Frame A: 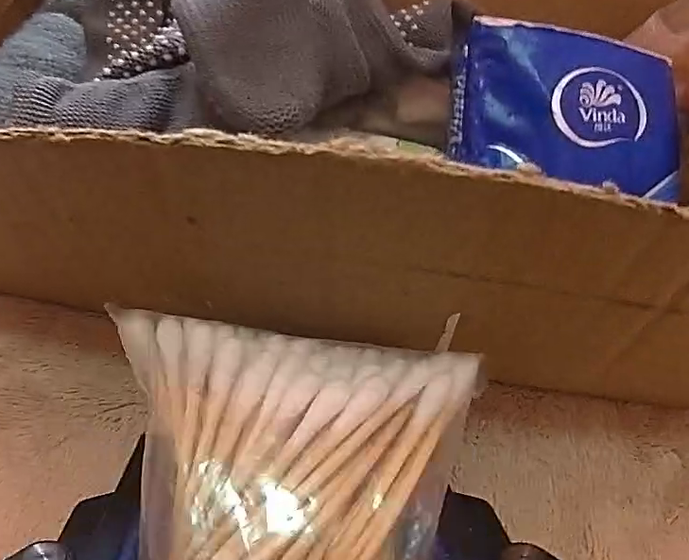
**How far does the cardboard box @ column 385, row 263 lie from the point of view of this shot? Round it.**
0.10 meters

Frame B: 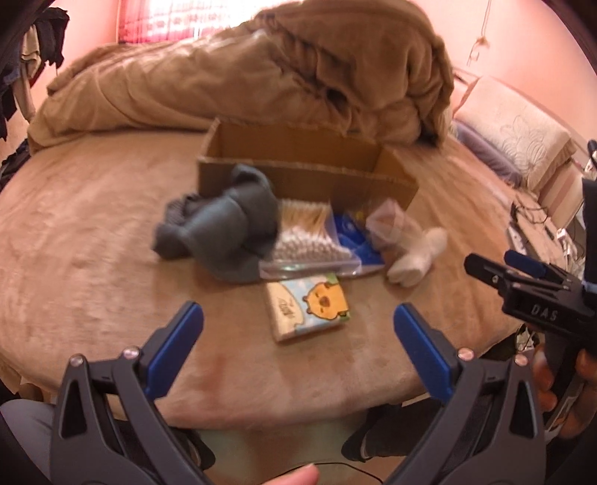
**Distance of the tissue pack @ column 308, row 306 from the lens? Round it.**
0.18 meters

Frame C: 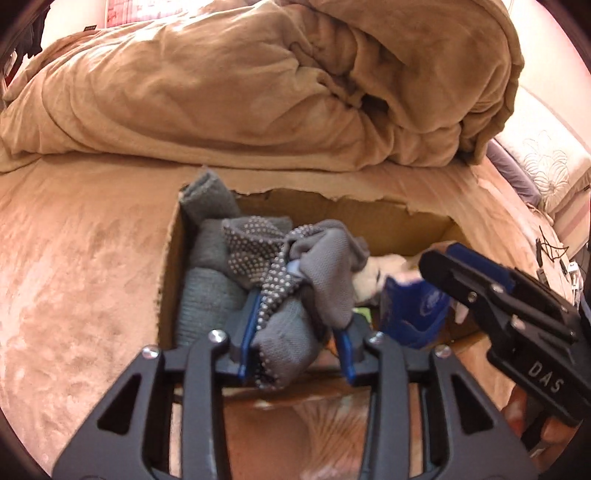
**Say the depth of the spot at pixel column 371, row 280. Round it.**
0.17 meters

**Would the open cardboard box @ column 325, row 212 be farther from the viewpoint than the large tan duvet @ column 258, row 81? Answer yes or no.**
no

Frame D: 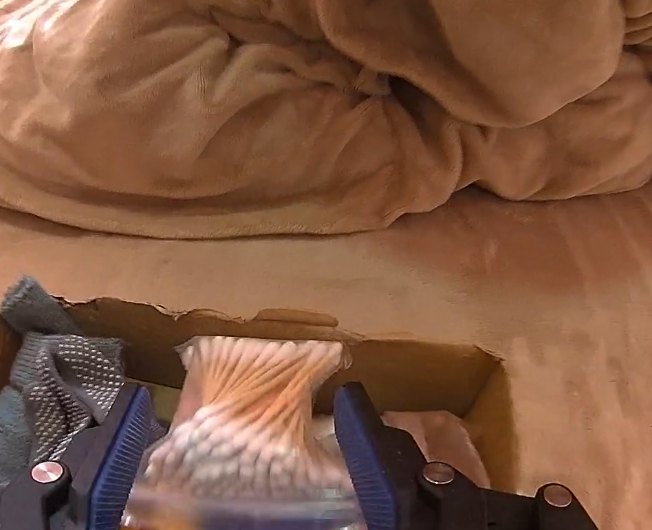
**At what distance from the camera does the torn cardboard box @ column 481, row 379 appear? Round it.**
0.18 meters

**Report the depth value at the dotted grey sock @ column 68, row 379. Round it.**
0.16 meters

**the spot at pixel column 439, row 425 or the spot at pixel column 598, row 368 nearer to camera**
the spot at pixel column 439, row 425

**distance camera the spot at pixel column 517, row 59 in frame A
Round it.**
0.12 meters

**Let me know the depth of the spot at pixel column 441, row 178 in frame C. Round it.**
0.40 meters

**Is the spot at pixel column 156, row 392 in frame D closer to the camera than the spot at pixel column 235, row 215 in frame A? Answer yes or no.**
no

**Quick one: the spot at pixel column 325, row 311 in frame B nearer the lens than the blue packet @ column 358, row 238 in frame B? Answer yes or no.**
yes

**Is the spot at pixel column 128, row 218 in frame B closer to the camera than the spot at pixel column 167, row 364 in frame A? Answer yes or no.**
no

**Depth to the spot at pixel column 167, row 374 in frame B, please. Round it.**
0.07 meters

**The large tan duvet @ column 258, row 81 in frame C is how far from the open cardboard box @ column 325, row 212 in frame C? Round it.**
0.16 meters

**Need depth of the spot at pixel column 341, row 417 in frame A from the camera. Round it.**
0.10 meters

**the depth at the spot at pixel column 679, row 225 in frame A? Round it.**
0.08 meters

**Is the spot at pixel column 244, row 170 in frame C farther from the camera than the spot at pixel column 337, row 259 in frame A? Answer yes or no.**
yes

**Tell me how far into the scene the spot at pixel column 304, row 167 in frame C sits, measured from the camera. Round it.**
0.29 meters

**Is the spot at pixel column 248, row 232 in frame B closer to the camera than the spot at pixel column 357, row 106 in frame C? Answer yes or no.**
yes

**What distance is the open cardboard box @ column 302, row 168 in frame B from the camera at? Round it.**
0.21 meters

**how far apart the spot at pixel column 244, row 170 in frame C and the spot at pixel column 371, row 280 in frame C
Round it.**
0.19 meters

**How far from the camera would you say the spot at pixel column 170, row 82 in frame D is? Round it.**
0.25 meters

